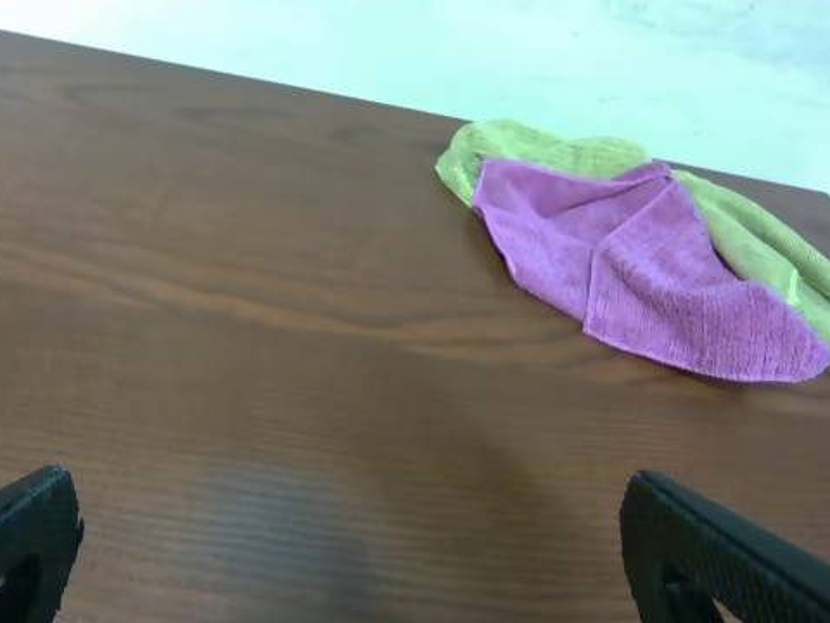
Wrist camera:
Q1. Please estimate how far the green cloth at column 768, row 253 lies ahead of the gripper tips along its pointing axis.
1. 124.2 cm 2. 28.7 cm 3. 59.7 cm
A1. 2

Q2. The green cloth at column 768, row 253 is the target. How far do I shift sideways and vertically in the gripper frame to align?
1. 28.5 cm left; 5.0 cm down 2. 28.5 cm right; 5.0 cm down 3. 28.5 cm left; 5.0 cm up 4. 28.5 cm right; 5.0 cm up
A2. 2

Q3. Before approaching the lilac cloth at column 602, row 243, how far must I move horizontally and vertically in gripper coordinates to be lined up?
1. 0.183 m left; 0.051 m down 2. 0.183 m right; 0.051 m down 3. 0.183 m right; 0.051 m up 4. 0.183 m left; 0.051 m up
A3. 2

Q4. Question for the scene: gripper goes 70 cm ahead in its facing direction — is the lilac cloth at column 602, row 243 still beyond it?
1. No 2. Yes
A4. 1

